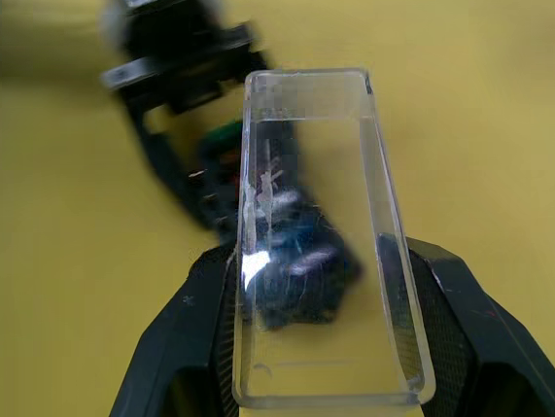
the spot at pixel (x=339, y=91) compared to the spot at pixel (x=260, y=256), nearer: The spot at pixel (x=260, y=256)
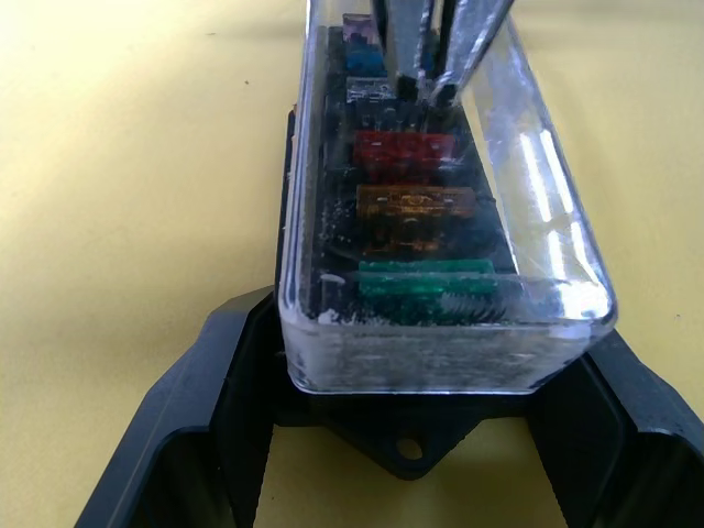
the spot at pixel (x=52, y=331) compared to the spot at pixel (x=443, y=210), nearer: The spot at pixel (x=443, y=210)
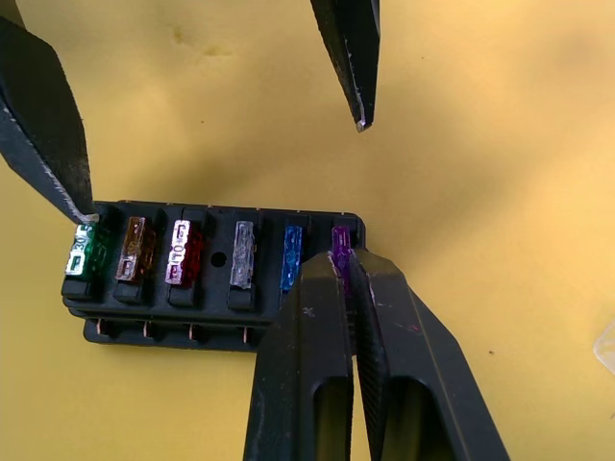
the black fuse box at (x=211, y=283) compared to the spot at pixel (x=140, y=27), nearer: The black fuse box at (x=211, y=283)
